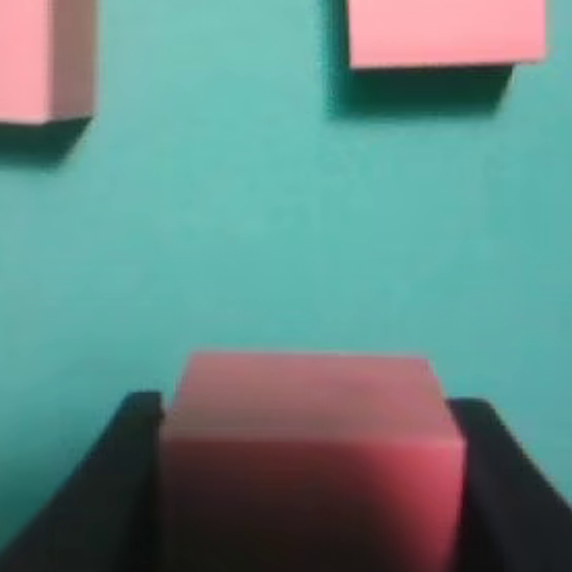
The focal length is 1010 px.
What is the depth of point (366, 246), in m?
0.201
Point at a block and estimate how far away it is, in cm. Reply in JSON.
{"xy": [312, 469], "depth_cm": 9.5}
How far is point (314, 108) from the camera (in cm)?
19.7
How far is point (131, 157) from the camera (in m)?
0.202
